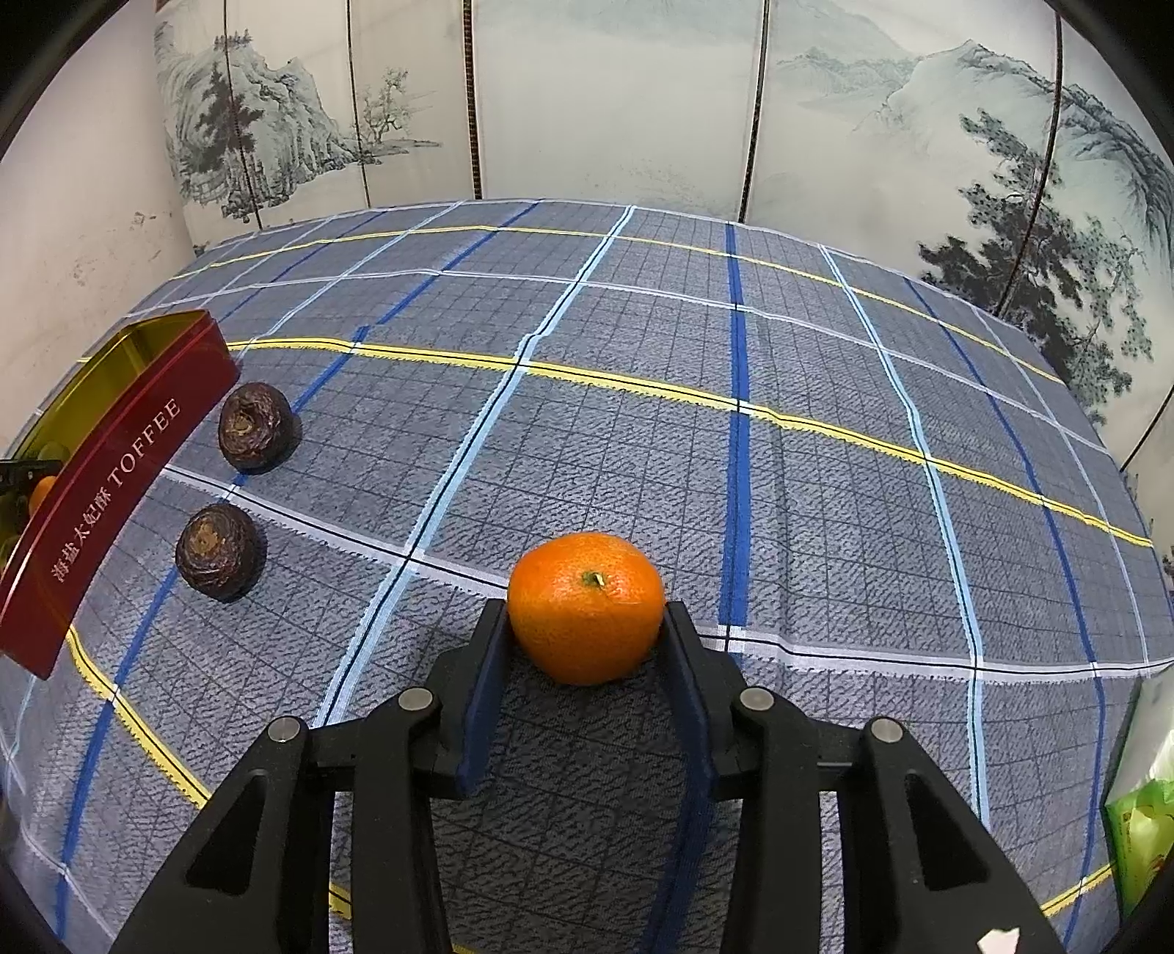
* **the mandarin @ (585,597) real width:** 1.5 in
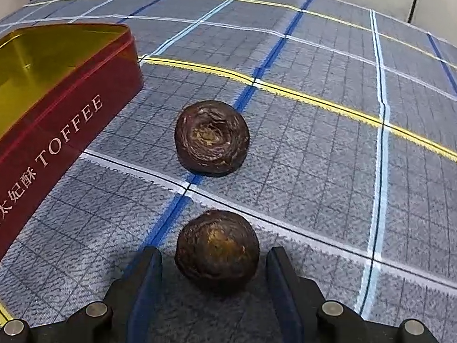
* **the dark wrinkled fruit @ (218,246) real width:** 1.3 in
